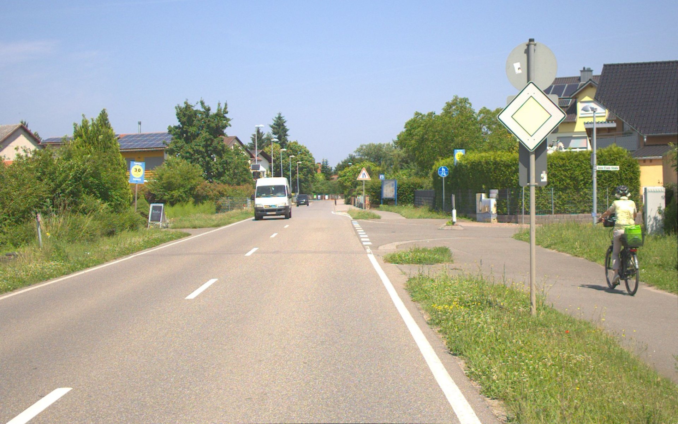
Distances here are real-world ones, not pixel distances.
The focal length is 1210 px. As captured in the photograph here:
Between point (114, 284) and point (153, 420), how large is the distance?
13.0 meters

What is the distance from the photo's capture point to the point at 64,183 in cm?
3624

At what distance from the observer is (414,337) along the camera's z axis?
42.3ft

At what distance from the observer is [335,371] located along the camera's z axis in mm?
10352

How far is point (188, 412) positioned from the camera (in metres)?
8.45

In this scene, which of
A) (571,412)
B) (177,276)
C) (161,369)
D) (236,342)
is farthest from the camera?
(177,276)

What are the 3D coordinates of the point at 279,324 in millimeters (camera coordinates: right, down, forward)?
(-665, 1347, 14052)

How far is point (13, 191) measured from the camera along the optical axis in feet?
105

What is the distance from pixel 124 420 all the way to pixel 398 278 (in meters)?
13.9

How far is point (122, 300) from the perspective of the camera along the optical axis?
57.6ft

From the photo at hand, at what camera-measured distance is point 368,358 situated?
441 inches

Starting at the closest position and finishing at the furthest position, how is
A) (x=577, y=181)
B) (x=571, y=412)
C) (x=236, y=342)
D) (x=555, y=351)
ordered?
(x=571, y=412) < (x=555, y=351) < (x=236, y=342) < (x=577, y=181)

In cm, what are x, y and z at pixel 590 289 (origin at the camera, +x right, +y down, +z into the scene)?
(439, 141, 2095)

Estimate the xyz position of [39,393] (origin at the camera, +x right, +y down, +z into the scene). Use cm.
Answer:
(-231, 143, 941)

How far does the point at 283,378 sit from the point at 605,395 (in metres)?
2.67

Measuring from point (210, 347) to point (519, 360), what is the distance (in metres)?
3.33

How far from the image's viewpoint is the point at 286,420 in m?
8.11

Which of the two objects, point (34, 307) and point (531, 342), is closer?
point (531, 342)

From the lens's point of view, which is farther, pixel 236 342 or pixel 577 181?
pixel 577 181

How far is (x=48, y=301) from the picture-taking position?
18.0 metres

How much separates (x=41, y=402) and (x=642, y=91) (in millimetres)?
58748

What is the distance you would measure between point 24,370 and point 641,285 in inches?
465

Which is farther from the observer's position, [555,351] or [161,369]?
[555,351]
